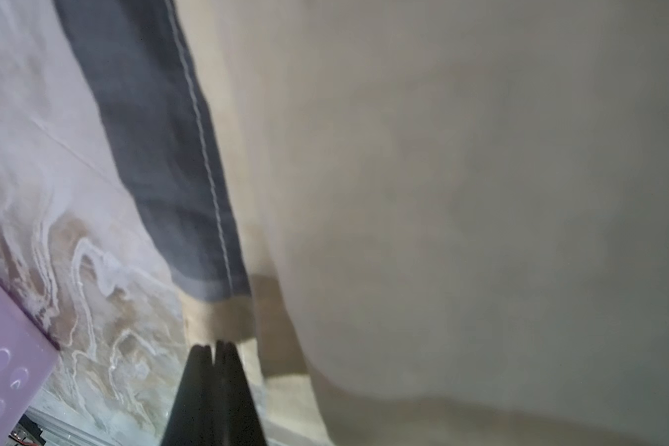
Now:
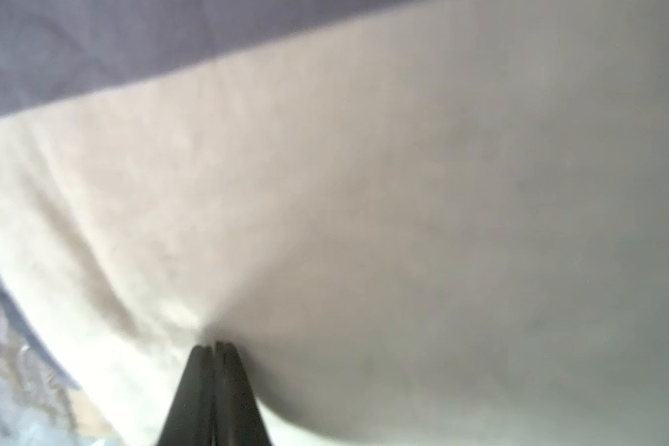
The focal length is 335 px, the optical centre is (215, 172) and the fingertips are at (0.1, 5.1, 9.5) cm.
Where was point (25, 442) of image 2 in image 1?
[115, 436]
